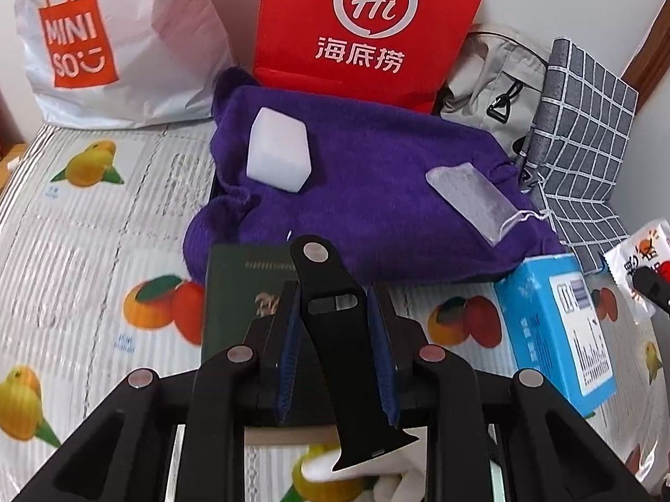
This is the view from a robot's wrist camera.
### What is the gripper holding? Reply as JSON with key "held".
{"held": "long flat black object with a slot"}

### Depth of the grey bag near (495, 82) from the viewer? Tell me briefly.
The grey bag near (495, 82) sits about 380 mm away.

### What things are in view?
There is a purple cloth, a white block, a thin white pouch-like item with a string, a dark green book-like item, a blue box, a red bag, a white bag, a beige bag, a plaid cloth item, a snack packet and a long black object on or around a fruit-print tablecloth.

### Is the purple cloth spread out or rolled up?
The purple cloth is spread out.

